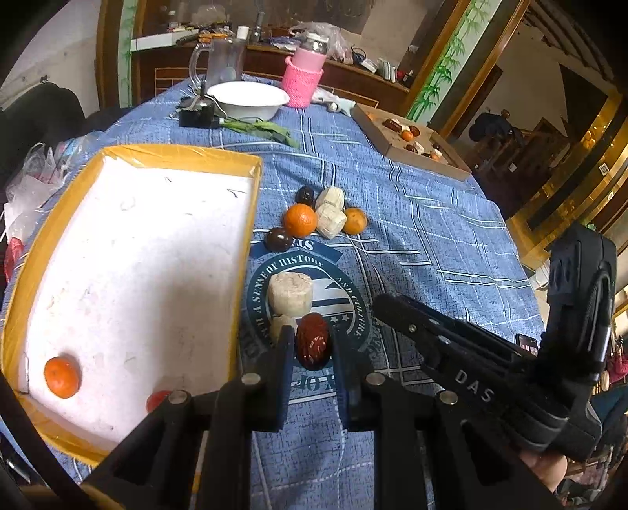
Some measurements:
Prompt: Is the surface at (365, 361) more in the foreground than the surface at (119, 370)?
Response: Yes.

Prompt: I want the one farther from the camera, the surface at (360, 355) or the surface at (349, 64).
Response: The surface at (349, 64).

Prompt: Give the pixel coordinates of the pink knitted jar.
Response: (304, 74)

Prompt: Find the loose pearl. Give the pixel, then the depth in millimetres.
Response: No loose pearl in view, so I can't say.

Prompt: From the camera's viewpoint, is the red date near (311, 345) closer in than the surface at (302, 439)?
Response: Yes.

